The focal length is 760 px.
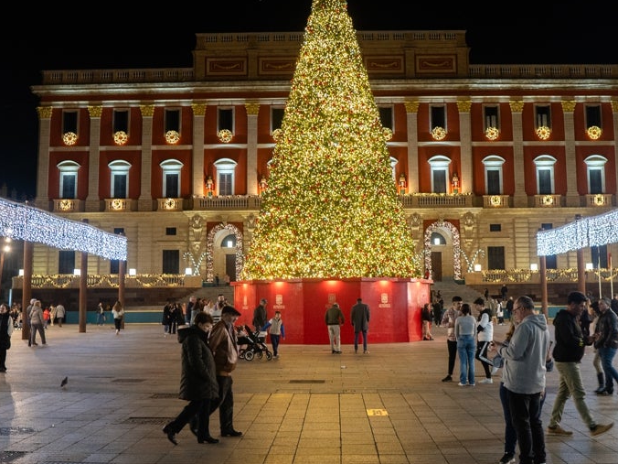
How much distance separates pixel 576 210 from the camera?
4945cm

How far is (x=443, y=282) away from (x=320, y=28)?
2553 centimetres

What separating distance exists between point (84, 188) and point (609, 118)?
116 feet

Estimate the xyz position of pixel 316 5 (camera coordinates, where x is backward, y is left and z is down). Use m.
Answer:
(-23.51, -0.24, -7.04)

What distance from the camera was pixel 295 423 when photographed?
901 cm

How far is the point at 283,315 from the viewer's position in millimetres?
22715

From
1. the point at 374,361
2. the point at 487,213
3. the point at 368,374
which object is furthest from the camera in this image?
the point at 487,213

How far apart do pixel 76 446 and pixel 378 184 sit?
1623cm

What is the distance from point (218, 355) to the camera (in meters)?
8.23

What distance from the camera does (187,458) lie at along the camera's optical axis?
703 centimetres

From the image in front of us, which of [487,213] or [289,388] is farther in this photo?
[487,213]

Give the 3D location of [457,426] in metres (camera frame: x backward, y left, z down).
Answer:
(-8.69, -1.68, 2.20)

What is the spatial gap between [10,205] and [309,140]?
9.65 meters

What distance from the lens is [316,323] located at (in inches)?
886

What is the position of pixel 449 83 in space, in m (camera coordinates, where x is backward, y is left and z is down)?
(-50.35, -9.31, -9.83)

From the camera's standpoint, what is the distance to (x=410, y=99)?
50.7 meters

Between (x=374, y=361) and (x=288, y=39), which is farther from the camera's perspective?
(x=288, y=39)

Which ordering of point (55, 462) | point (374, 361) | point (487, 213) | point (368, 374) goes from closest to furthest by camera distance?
point (55, 462) → point (368, 374) → point (374, 361) → point (487, 213)

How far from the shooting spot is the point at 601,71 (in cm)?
5070

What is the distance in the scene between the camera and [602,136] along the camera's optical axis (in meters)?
50.8

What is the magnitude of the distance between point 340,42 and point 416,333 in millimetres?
9271

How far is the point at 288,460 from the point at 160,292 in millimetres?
39500

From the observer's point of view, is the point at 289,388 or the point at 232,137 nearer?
the point at 289,388
